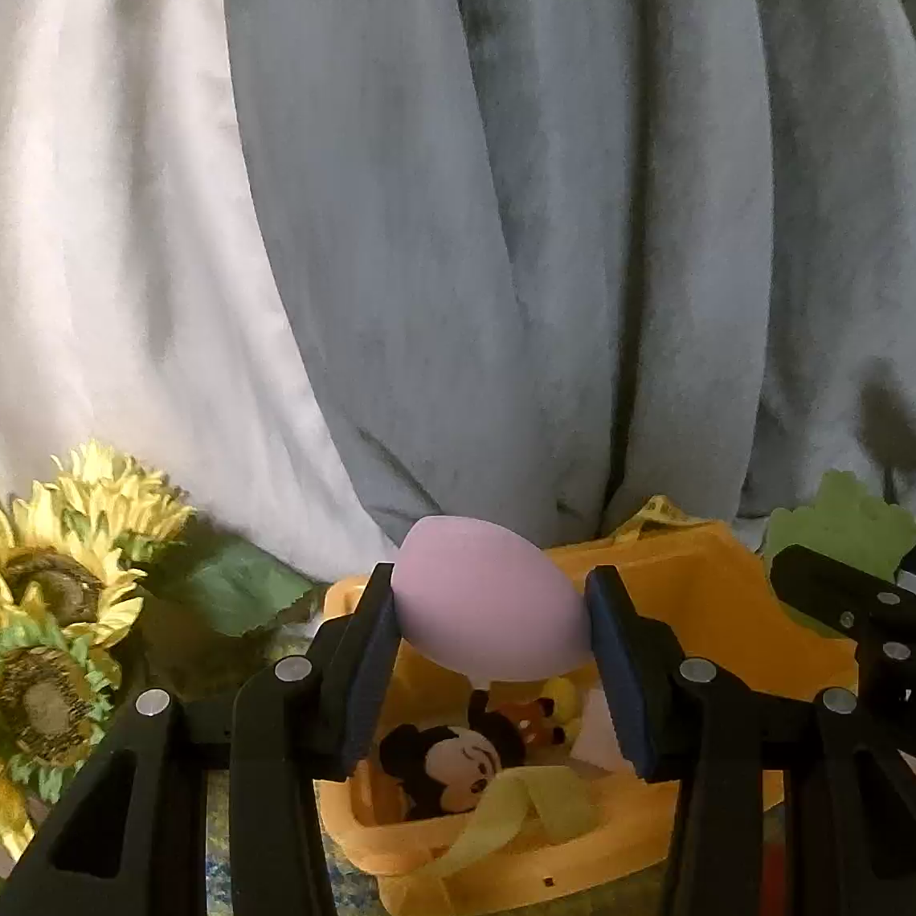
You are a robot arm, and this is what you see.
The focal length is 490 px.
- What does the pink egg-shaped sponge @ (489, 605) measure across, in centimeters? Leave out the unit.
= 3.5
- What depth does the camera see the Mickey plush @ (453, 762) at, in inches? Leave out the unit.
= 9.8
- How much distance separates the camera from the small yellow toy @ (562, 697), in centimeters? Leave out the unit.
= 32.7
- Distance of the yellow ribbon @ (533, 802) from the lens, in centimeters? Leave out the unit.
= 15.1
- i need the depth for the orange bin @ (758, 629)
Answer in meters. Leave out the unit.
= 0.287
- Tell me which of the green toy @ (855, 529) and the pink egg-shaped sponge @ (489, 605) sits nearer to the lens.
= pink egg-shaped sponge
